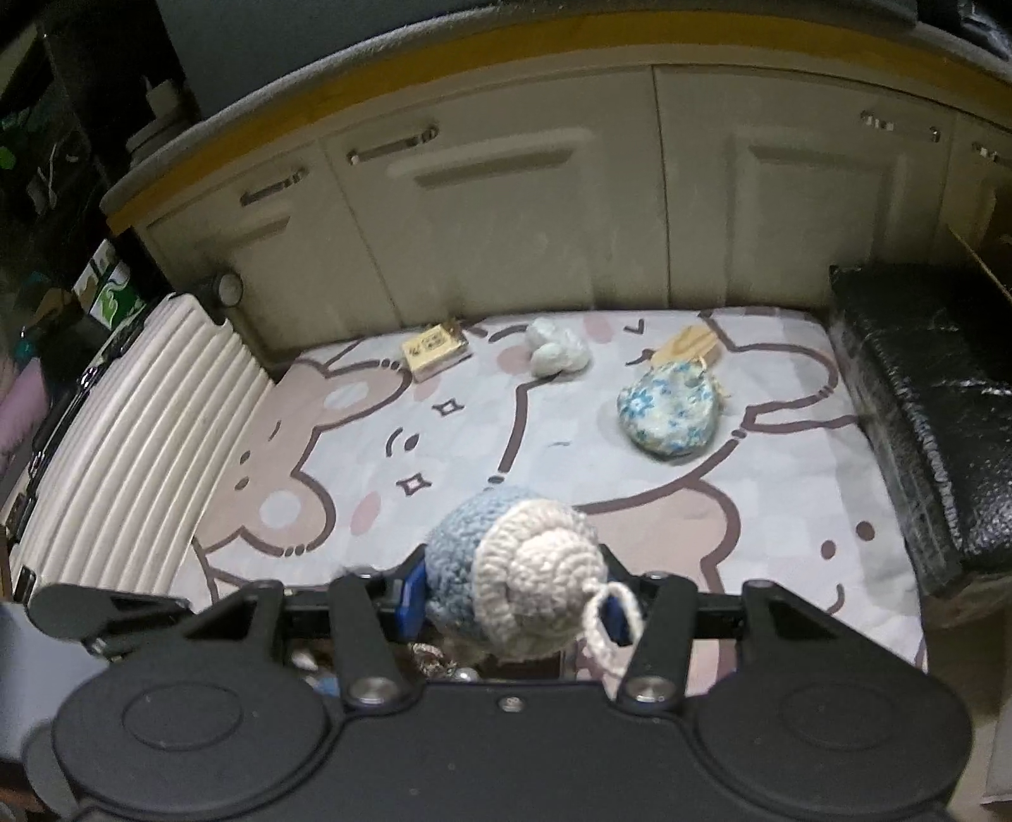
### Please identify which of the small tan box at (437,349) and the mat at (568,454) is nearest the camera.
The mat, by the look of it.

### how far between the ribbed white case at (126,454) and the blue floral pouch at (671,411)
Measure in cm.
About 56.2 centimeters.

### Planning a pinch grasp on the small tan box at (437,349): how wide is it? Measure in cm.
Best guess: 7.6 centimeters.

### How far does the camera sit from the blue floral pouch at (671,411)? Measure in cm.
Close to 39.0 centimeters.

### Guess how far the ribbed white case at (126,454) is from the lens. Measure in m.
That's 0.385 meters.

